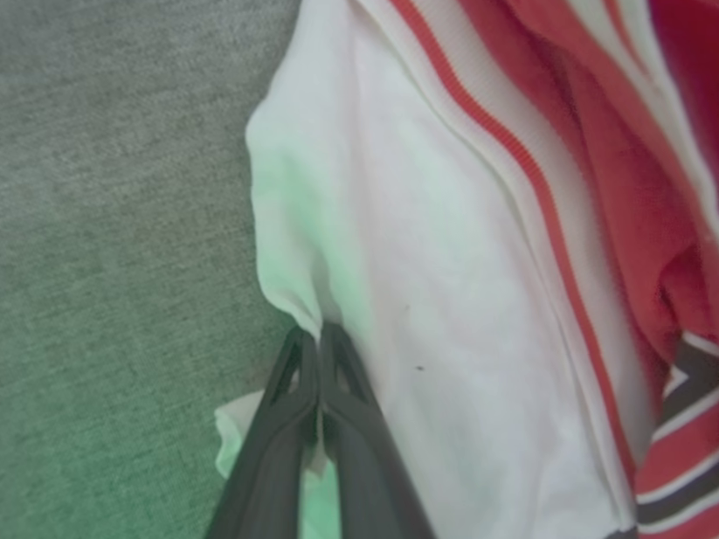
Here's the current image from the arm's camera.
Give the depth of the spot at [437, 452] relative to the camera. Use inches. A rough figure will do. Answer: 4 inches
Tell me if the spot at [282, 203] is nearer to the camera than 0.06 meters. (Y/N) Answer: N
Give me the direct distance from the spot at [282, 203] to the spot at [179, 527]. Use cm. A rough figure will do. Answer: 8 centimeters
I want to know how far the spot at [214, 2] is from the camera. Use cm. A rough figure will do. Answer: 9 centimeters
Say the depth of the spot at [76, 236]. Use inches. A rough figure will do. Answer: 3 inches
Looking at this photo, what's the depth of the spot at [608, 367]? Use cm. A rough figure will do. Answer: 11 centimeters
